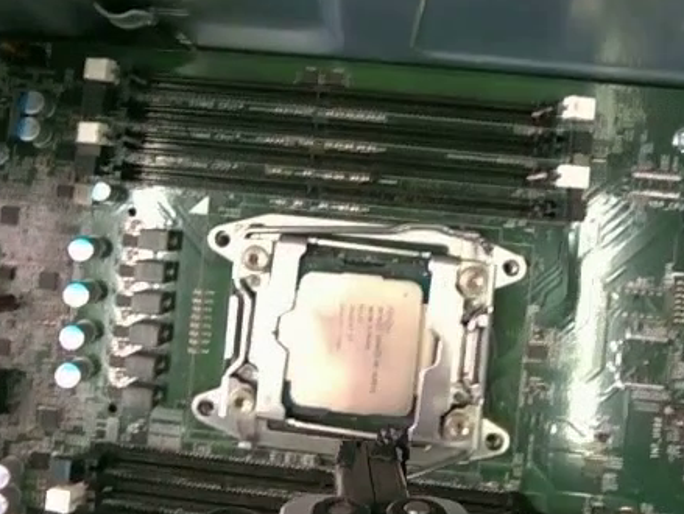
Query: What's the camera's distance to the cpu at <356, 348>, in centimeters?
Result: 19.7 cm.
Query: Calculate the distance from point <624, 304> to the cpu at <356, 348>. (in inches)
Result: 3.5 in.
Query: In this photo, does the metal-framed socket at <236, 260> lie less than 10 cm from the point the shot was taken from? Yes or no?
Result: No.
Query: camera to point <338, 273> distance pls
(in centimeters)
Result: 20.1 cm.
